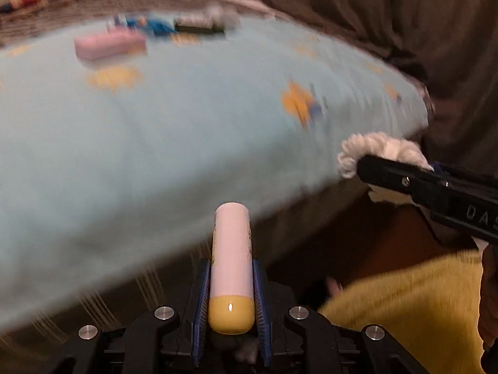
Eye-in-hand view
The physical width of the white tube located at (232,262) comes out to 18 millimetres.
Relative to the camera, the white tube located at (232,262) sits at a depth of 106 millimetres.
